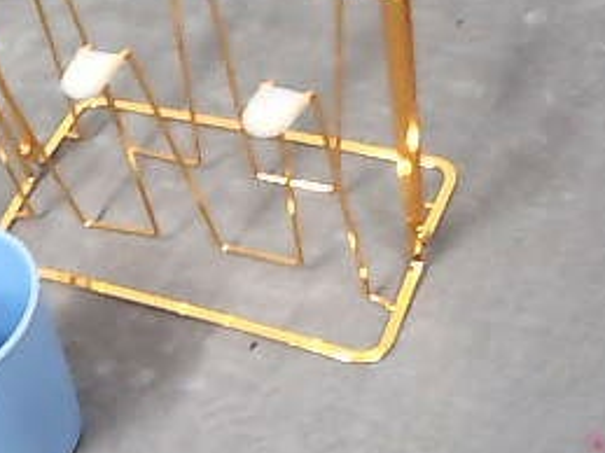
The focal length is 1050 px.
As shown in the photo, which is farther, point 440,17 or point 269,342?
point 440,17

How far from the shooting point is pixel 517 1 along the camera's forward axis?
0.624 meters

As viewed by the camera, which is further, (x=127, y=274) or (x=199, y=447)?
(x=127, y=274)

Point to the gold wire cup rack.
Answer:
(199, 122)

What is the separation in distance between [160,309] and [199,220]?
0.059 m

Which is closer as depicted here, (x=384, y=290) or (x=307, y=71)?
(x=384, y=290)

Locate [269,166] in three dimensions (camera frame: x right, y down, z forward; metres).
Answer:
(-0.018, -0.032, 0.571)

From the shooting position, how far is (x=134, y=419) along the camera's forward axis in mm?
484

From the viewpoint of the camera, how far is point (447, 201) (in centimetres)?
54.0

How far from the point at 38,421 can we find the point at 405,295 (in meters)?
0.183

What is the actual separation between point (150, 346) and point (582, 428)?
7.88 inches

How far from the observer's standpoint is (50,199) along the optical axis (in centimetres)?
58.0

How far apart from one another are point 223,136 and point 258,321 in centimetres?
12.6

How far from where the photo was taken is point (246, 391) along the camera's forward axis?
48.6 centimetres

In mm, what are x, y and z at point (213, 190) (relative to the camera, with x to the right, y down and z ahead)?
(-47, -20, 567)

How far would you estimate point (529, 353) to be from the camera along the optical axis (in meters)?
0.481

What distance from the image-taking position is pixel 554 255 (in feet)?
1.683

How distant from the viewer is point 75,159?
59.7 centimetres
